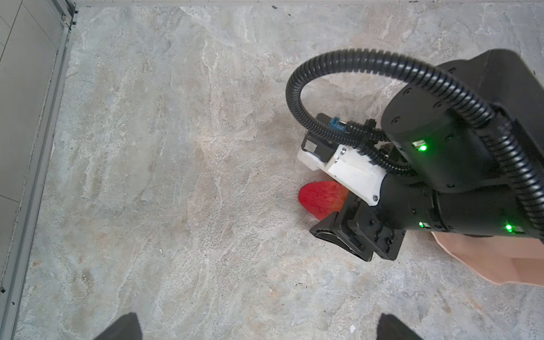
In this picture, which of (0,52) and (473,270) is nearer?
(473,270)

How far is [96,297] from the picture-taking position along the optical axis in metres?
0.300

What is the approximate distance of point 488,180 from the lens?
0.153 metres

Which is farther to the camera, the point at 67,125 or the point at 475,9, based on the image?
the point at 475,9

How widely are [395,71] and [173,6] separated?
20.00 inches

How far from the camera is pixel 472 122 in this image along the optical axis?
0.134 m

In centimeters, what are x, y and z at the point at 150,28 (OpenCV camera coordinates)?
(-22.7, -24.7, 46.9)

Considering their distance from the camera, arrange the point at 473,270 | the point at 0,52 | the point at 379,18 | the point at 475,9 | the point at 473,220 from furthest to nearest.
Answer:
1. the point at 475,9
2. the point at 379,18
3. the point at 0,52
4. the point at 473,270
5. the point at 473,220

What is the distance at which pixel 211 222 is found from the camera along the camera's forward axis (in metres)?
0.347

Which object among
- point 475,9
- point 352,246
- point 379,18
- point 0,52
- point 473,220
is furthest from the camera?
point 475,9

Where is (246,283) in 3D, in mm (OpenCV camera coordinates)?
(-34, 138, 324)

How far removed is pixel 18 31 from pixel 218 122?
334mm

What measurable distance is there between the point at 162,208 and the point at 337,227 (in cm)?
23.6

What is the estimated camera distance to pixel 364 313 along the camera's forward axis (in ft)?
1.080

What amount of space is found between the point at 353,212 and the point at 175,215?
0.234m

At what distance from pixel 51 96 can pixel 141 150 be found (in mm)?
184

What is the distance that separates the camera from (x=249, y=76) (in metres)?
0.448

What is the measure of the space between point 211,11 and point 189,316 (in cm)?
49.9

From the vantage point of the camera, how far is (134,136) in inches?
15.12

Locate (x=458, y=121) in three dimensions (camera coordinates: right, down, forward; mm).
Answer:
(101, -24, 141)

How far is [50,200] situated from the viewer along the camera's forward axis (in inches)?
13.38

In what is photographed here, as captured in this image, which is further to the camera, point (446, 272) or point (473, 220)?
point (446, 272)

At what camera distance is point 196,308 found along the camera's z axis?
307mm
